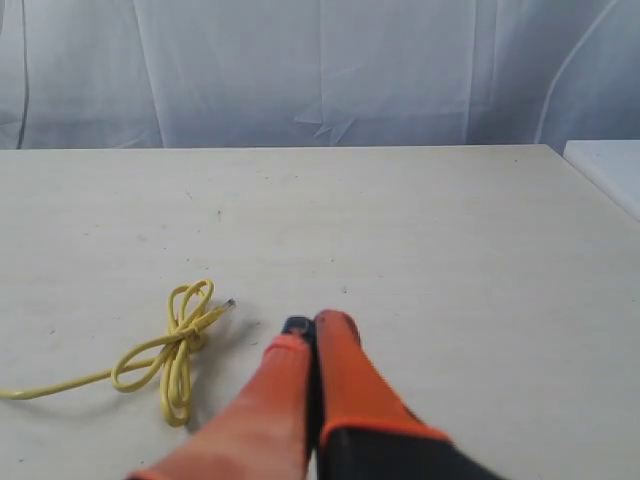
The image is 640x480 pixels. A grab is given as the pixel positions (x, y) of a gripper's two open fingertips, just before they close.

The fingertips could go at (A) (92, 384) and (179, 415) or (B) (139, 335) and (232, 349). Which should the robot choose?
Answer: B

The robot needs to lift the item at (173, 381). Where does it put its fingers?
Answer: [[141, 332], [221, 357]]

